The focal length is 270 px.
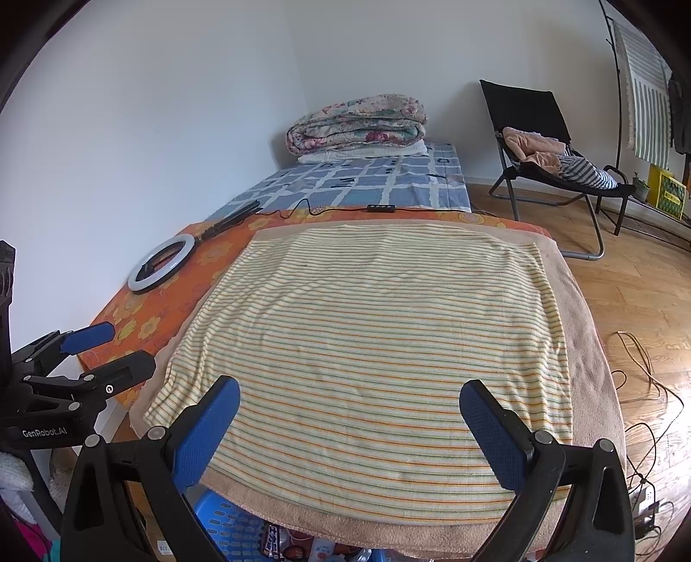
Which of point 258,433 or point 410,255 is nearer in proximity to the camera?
point 258,433

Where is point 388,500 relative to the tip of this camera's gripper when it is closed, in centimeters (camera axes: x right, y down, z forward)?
(3.4, 13.9, 5.4)

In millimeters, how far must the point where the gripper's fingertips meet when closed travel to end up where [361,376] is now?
163

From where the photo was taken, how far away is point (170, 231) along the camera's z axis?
80.2cm

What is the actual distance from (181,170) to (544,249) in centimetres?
116.5

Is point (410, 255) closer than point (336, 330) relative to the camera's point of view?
No

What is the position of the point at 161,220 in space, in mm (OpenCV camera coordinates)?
(-674, -288, 755)

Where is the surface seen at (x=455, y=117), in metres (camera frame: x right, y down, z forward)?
(0.691, -1.171, 1.302)

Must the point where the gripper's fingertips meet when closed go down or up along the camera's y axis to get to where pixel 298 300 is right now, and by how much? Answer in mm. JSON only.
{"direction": "up", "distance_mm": 37}

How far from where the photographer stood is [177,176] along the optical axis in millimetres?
776

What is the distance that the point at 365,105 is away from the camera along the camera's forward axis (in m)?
1.01

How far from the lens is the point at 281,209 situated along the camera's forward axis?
80.5 cm

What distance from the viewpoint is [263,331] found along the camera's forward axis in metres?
0.36

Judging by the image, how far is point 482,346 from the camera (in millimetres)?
285

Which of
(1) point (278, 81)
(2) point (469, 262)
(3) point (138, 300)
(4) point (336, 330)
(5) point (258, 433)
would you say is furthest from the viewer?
(1) point (278, 81)

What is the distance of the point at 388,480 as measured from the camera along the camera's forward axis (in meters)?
0.20

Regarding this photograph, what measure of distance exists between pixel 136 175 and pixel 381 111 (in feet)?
3.47

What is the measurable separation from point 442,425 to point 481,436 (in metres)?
0.16

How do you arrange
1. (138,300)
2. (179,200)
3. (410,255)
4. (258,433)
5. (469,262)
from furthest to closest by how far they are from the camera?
1. (179,200)
2. (138,300)
3. (410,255)
4. (469,262)
5. (258,433)

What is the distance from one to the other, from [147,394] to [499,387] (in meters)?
0.47

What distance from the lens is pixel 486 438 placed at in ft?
0.26

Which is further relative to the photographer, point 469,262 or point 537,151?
point 537,151

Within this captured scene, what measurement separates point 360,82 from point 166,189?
55.96 inches

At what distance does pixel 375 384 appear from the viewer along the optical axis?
0.898ft

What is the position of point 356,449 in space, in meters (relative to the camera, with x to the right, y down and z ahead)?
(0.008, 0.142, 0.226)

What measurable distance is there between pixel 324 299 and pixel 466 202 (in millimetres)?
522

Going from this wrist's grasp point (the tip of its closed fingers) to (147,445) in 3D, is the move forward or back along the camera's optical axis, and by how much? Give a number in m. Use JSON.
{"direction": "back", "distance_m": 0.074}
